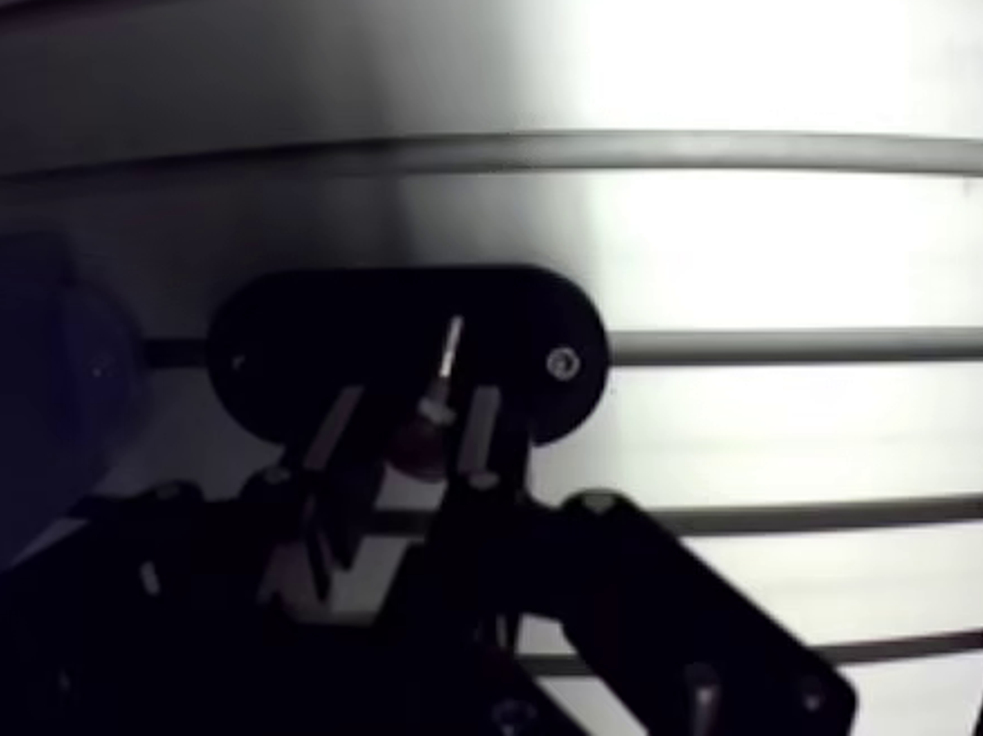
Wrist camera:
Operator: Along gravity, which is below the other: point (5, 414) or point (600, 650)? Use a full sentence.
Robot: Of point (5, 414) and point (600, 650), point (5, 414) is lower.
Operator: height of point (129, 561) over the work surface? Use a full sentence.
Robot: Relative to the work surface, the height of point (129, 561) is 10.8 cm.
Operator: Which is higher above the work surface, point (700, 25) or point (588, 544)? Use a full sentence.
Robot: The one that's higher is point (588, 544).
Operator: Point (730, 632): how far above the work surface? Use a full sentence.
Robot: Measured up from the work surface, point (730, 632) is at 11.9 cm.
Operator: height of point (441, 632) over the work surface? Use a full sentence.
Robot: Point (441, 632) is 12.5 cm above the work surface.
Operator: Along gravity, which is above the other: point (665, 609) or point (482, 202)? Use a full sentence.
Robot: The one that's higher is point (665, 609).
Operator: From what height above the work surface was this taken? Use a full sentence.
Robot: The camera is 20.7 cm above the work surface.
